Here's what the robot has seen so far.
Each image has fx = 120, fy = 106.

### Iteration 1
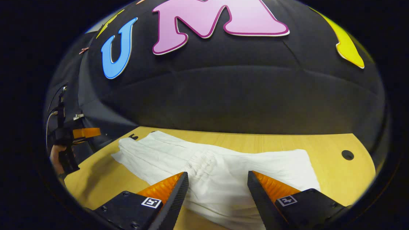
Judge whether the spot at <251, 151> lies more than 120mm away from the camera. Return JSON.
{"result": true}

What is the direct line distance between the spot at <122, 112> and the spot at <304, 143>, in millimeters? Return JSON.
{"result_mm": 867}


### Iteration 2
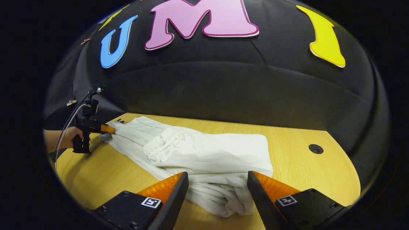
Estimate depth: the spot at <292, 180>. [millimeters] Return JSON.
{"result_mm": 149}

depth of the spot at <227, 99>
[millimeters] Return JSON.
{"result_mm": 369}

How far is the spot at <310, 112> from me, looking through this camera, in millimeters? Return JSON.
{"result_mm": 271}

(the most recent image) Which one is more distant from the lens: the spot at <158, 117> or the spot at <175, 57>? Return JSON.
{"result": "spot at <158, 117>"}

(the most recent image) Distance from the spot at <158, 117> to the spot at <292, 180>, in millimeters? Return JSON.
{"result_mm": 560}

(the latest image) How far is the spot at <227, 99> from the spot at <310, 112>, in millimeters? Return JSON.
{"result_mm": 300}

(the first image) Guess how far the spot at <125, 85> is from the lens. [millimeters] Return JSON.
{"result_mm": 429}

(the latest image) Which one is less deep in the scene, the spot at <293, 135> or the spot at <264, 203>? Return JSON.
{"result": "spot at <264, 203>"}

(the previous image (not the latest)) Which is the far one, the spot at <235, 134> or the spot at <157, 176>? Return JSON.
{"result": "spot at <235, 134>"}

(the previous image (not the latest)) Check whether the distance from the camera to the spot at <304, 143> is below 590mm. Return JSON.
{"result": true}

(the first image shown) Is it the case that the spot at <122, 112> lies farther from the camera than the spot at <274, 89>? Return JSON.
{"result": true}

